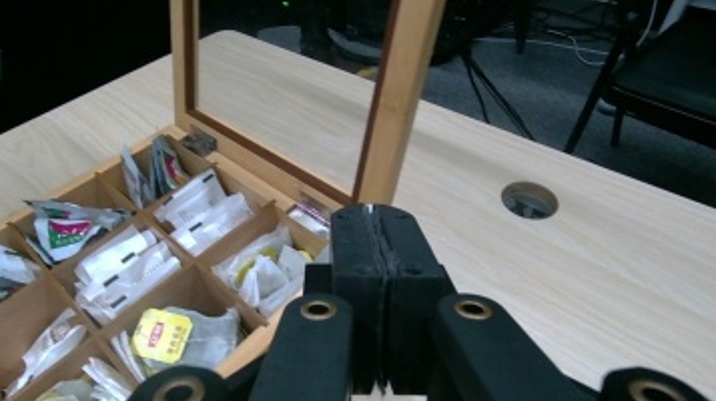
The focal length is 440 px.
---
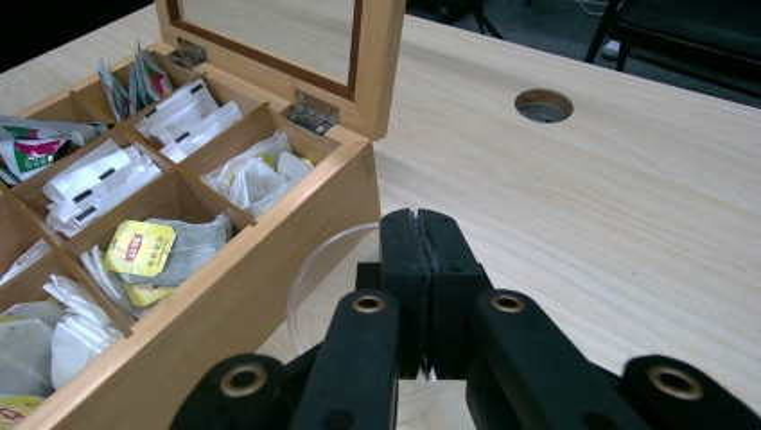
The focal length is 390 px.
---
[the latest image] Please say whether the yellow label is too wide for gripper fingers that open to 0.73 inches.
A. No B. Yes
B
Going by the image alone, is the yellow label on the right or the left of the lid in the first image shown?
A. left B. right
A
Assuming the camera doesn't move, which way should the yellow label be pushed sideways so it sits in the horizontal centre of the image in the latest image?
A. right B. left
A
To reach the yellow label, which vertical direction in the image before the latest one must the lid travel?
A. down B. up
A
